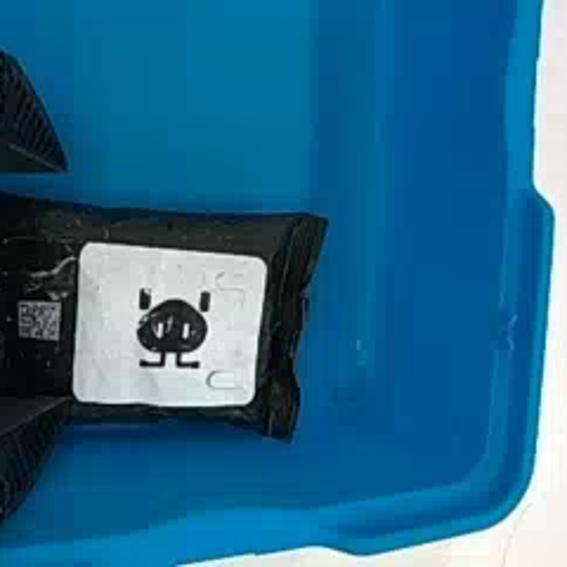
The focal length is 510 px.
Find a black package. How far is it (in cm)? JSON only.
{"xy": [128, 310], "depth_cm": 17.3}
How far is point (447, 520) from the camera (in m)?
0.181
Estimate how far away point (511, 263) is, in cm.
18.7
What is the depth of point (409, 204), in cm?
22.2
